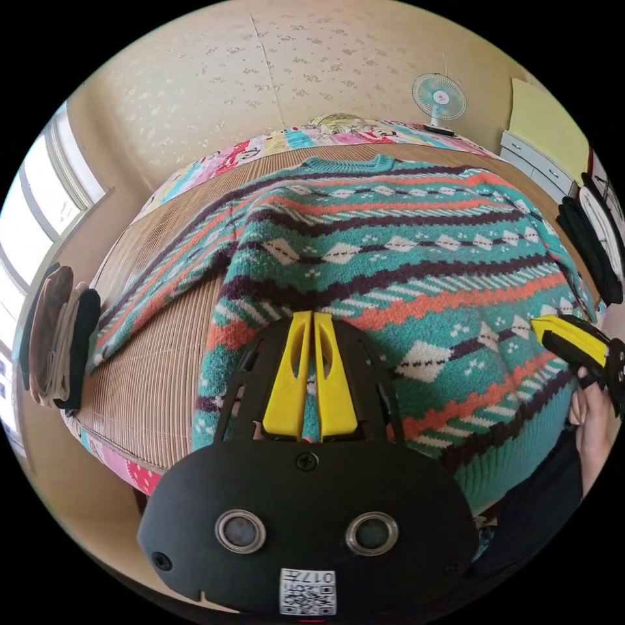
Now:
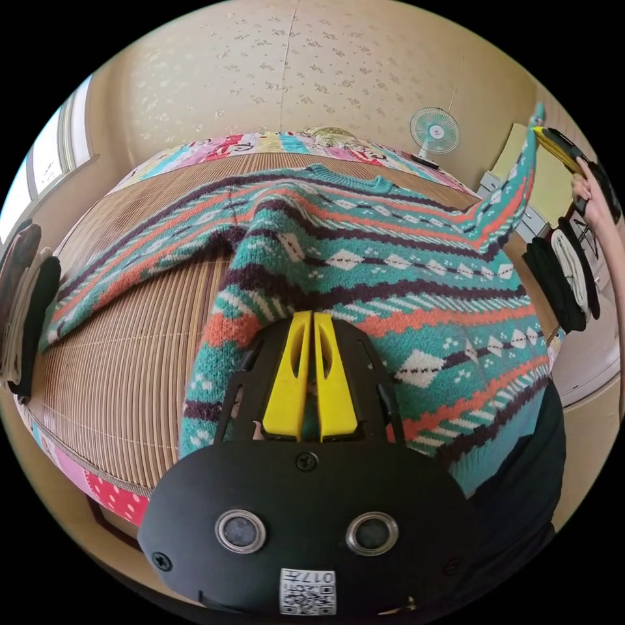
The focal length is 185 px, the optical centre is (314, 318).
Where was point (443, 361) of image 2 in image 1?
[450, 351]
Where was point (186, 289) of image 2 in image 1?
[203, 305]
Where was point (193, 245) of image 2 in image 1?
[202, 267]
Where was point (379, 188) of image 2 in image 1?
[381, 166]
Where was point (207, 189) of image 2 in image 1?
[210, 209]
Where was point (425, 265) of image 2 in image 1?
[434, 242]
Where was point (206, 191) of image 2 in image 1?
[210, 212]
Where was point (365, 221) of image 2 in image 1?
[364, 206]
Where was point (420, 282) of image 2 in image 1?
[425, 264]
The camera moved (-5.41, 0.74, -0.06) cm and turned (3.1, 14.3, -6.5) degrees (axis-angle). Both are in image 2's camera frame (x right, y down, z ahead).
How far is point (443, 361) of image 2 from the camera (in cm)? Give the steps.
Same point in image 1: (450, 351)
Lens distortion: too large to triangulate
Estimated depth ≈ 15.4 cm
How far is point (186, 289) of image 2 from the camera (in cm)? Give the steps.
Same point in image 1: (203, 305)
Lens distortion: too large to triangulate
Estimated depth ≈ 19.1 cm
